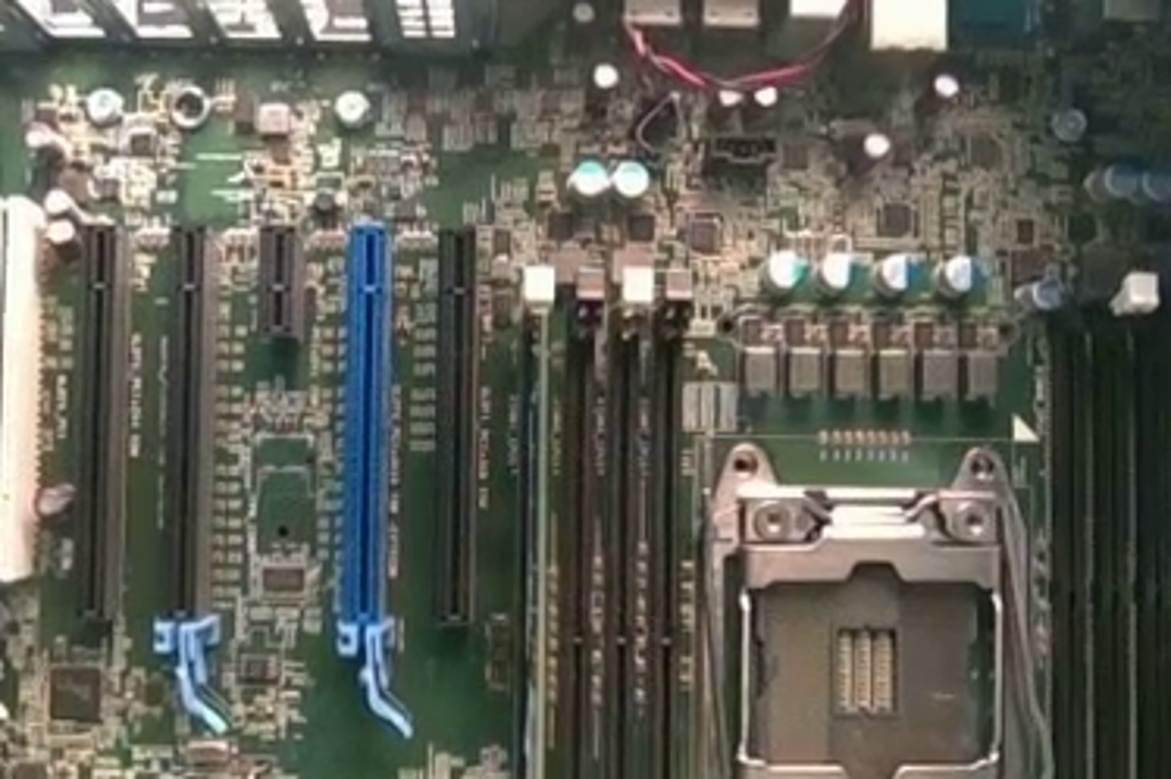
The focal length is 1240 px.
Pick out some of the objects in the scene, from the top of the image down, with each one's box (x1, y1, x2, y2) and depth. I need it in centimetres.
blue expansion slot: [335, 222, 413, 738], 27.8 cm
black RAM slot: [75, 225, 132, 623], 28.2 cm
black RAM slot: [257, 225, 307, 341], 28.4 cm
black RAM slot: [435, 228, 482, 626], 28.5 cm
black RAM slot: [160, 228, 213, 616], 28.3 cm

